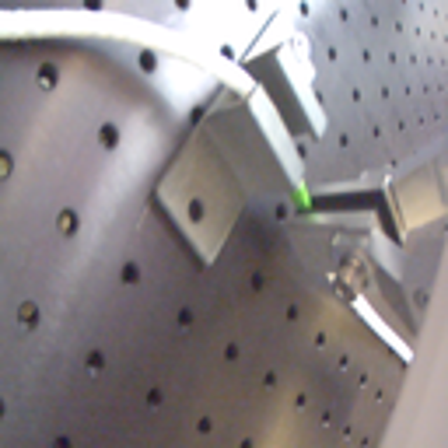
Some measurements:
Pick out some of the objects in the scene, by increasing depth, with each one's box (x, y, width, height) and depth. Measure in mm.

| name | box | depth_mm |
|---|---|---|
| white cable | [0, 10, 256, 88] | 88 |
| silver metal block | [245, 35, 81, 105] | 122 |
| metal angle bracket | [158, 88, 146, 178] | 127 |
| white cable | [350, 294, 63, 70] | 192 |

